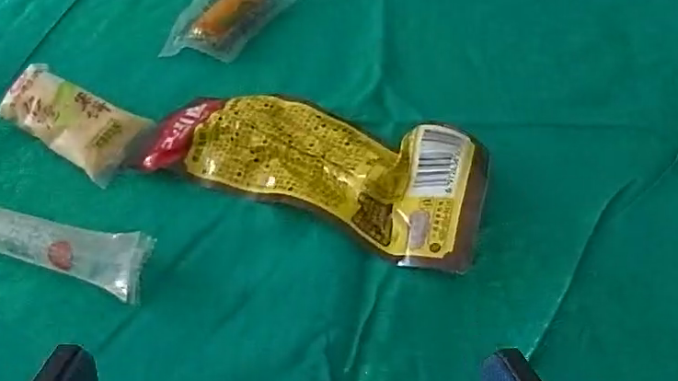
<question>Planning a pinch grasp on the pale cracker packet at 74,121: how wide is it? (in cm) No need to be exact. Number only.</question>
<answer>4</answer>
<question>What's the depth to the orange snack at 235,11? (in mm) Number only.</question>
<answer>328</answer>
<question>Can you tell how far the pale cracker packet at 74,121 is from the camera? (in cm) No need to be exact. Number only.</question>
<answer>28</answer>
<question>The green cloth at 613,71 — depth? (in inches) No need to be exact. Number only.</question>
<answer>11</answer>
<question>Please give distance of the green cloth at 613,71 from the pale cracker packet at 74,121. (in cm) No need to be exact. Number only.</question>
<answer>29</answer>
